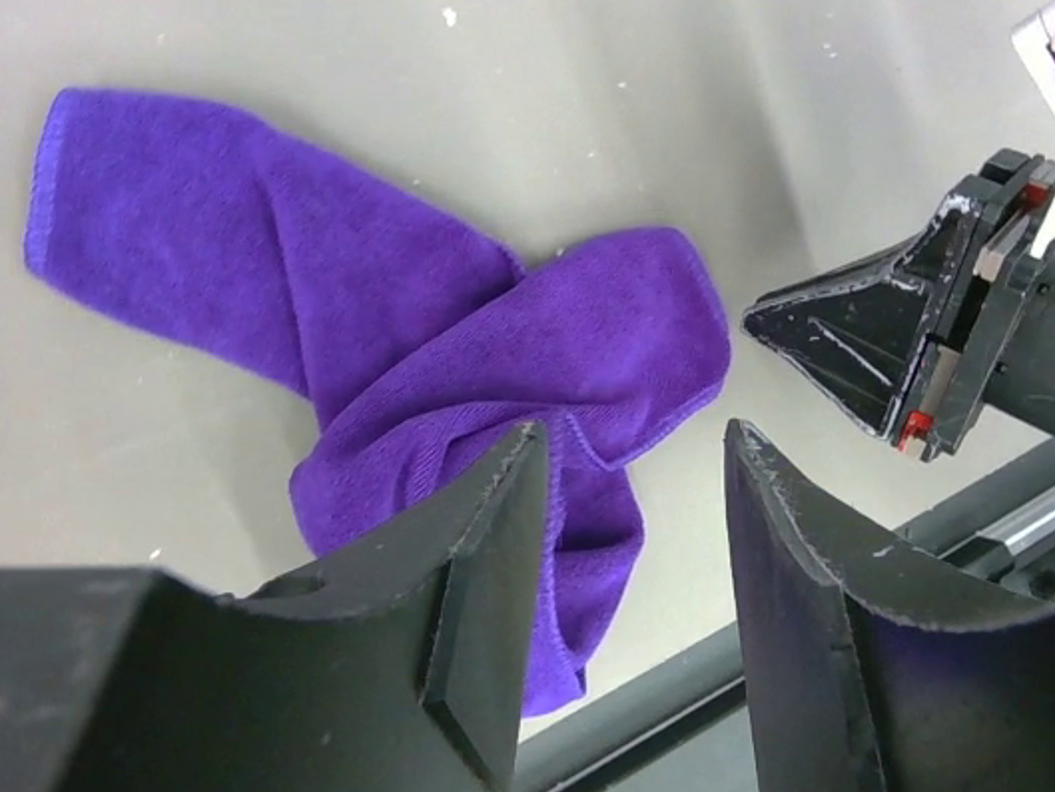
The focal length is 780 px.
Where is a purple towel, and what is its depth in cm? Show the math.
Position in the image: (190, 220)
Opposite edges: (30, 214), (630, 485)
Span in the image = √((630 − 30)² + (485 − 214)²) = 658 px
Physical span ≈ 23.9 cm
Distance = focal length × physical span / span in the image = 780 × 23.9 / 658 = 28.3 cm
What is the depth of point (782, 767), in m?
0.091
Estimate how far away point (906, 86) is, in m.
0.396
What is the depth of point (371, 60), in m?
0.310
